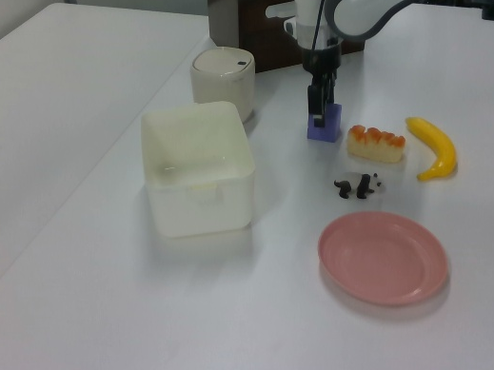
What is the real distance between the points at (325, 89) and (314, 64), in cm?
6.3
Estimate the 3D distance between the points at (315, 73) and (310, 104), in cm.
5.9
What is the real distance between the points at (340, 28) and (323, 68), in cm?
16.6
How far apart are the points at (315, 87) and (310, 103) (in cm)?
3.2
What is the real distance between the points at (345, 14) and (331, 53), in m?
0.169
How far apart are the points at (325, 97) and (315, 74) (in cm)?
5.2
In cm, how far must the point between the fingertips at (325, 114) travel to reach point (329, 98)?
4.5
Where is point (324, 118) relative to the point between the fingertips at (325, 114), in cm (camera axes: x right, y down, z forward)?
-1.3, 1.1, -5.3
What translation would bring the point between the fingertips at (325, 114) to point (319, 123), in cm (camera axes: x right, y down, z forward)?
-2.2, 2.0, -5.1
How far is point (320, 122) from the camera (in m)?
1.151
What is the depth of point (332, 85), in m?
1.200
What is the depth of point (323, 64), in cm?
109.5
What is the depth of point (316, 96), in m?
1.104
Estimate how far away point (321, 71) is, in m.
1.106
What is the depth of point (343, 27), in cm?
93.6
